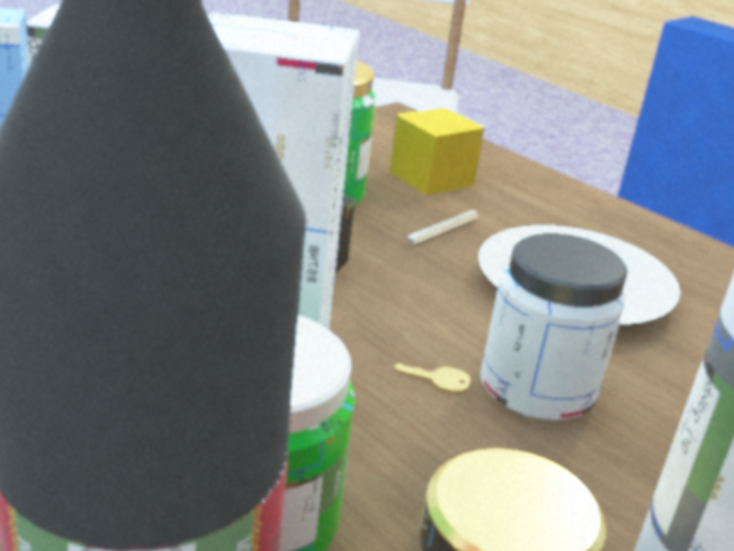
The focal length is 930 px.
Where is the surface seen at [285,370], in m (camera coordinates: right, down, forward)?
(-0.022, 0.025, 0.247)

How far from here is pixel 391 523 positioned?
1.560 ft

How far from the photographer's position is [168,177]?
0.203 meters

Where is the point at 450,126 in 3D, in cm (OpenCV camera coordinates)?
(7.3, -13.0, 83.1)

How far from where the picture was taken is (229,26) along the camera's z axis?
470mm

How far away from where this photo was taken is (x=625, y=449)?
551 mm

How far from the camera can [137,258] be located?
20.1cm

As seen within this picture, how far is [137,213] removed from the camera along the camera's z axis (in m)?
0.201

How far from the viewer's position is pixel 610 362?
63.0cm

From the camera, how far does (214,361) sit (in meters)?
0.219

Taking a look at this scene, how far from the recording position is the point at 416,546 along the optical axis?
0.463 m
